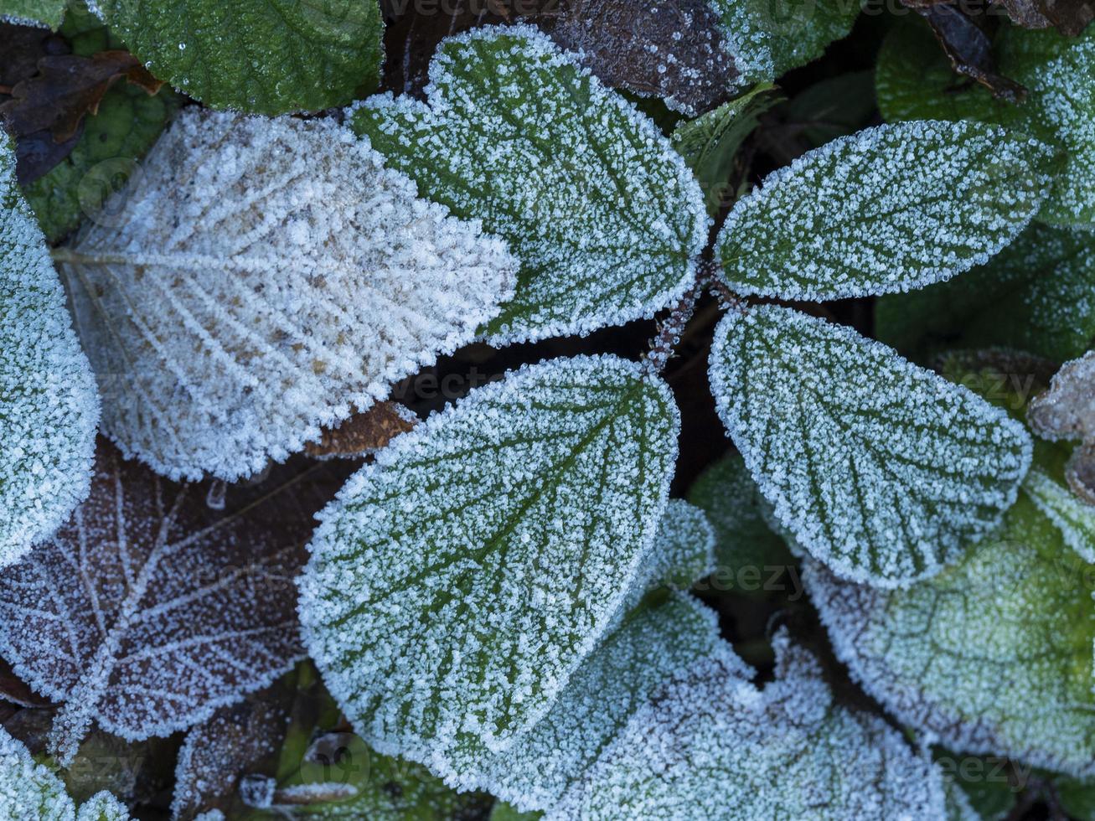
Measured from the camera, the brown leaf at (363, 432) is 0.200 m away.
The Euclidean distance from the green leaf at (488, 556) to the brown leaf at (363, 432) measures 0.025 m.
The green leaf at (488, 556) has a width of 0.037 m.
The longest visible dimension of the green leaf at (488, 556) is 0.059 m.
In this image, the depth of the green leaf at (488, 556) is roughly 0.193 m.
